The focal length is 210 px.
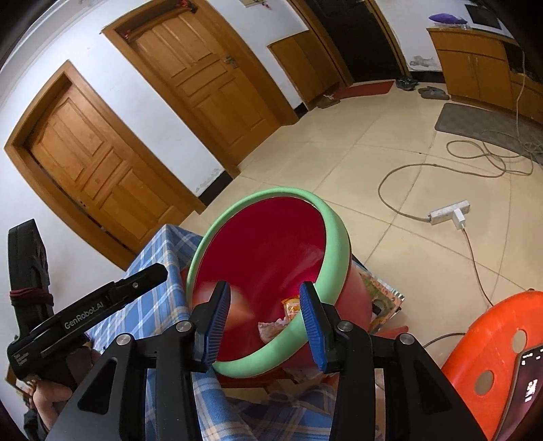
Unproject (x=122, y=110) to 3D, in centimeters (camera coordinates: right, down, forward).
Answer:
(-114.7, -96.5, 115.5)

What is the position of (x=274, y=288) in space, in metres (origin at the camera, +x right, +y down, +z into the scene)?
(0.014, 0.115, 0.417)

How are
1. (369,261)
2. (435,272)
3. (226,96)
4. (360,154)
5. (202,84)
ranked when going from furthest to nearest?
(226,96) → (202,84) → (360,154) → (369,261) → (435,272)

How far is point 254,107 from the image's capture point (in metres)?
1.943

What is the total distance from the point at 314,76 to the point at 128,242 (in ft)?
8.898

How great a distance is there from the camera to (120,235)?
68.50 inches

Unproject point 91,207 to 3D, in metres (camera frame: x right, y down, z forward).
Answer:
(-1.693, -0.238, 1.486)

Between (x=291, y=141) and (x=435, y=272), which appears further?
(x=291, y=141)

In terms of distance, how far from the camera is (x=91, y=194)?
144.1cm

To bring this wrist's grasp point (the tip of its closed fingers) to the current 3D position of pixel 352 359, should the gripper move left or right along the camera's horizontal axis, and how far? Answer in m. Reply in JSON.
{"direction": "right", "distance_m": 0.029}

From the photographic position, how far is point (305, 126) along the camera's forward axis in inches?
71.49

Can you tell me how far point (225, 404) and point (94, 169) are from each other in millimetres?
2112

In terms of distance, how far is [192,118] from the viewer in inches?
59.25

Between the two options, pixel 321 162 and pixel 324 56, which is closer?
pixel 321 162

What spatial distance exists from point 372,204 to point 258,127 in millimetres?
1662

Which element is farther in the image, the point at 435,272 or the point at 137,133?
the point at 137,133

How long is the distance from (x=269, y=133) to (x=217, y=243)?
211.4 centimetres

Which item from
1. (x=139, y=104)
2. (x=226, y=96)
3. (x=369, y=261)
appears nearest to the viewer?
(x=369, y=261)

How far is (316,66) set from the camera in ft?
5.929

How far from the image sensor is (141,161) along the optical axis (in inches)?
61.94

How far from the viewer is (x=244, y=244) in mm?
355

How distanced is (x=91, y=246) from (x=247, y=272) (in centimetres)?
181.2

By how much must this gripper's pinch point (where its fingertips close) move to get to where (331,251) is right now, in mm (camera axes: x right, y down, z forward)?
(52, -20, 39)

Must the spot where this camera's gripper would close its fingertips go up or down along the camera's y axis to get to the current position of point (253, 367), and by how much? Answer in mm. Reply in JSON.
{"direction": "down", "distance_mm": 74}

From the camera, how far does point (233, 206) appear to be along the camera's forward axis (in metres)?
0.325

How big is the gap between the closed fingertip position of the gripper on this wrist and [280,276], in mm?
290

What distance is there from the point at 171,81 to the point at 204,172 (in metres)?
0.985
